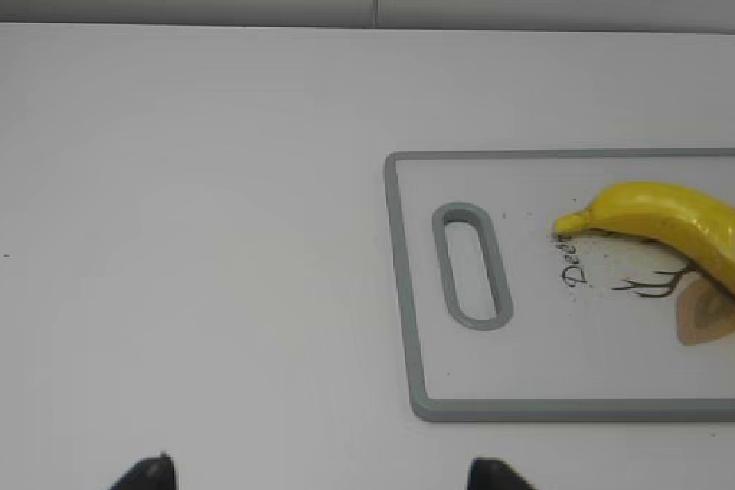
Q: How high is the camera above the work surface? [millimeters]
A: It's 329 mm up.
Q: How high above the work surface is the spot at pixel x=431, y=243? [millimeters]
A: It's 0 mm up.
